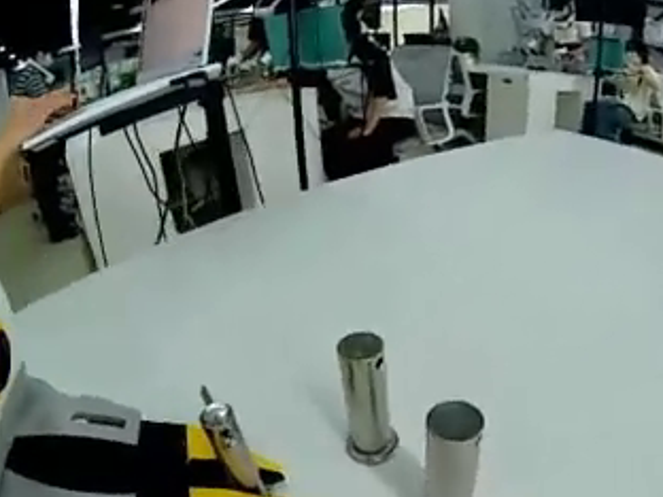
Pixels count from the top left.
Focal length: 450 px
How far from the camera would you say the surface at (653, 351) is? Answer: ~239 mm
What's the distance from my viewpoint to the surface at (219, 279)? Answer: ~394 mm
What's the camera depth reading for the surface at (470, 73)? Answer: ~3380 mm
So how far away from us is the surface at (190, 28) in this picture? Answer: ~540 mm
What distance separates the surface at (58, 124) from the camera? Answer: ~447 mm
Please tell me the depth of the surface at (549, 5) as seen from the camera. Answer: ~4382 mm
